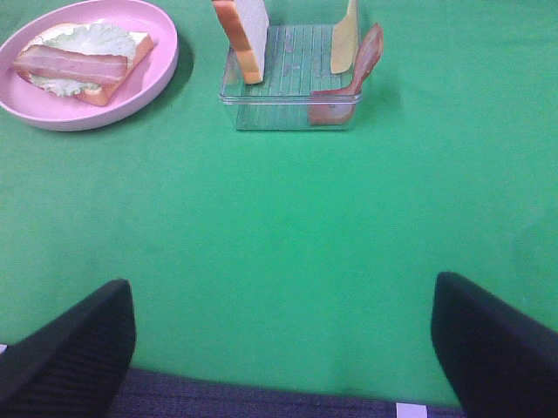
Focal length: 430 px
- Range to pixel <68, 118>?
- 0.423 m
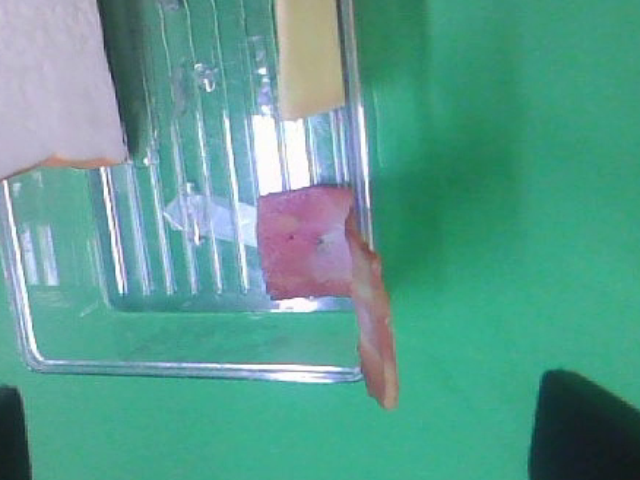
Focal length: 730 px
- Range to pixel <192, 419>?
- 0.315 m
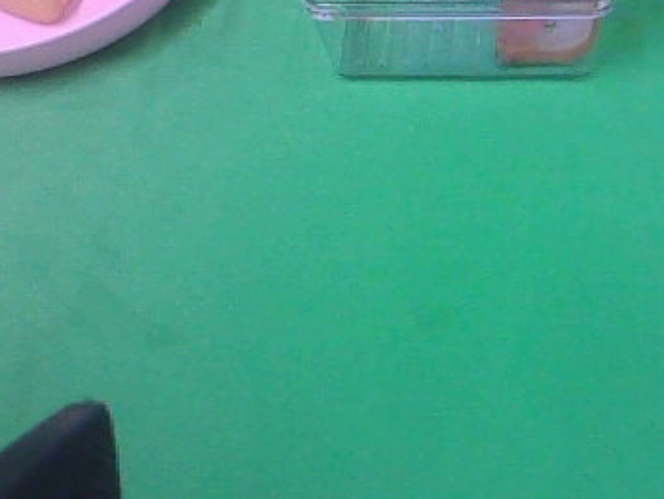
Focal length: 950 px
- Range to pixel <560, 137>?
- 0.399 m
